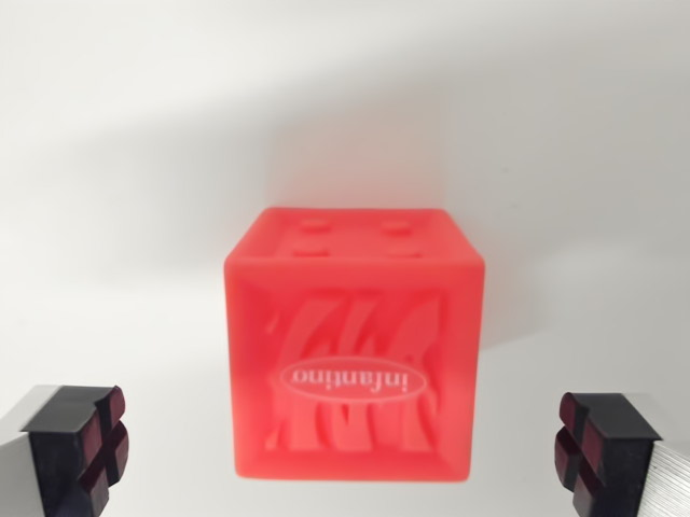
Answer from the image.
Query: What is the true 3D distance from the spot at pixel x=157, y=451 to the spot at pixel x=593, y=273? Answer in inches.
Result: 6.1
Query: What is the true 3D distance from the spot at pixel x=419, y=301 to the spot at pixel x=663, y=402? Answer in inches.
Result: 4.5
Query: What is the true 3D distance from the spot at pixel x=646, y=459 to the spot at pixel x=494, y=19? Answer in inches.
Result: 4.4
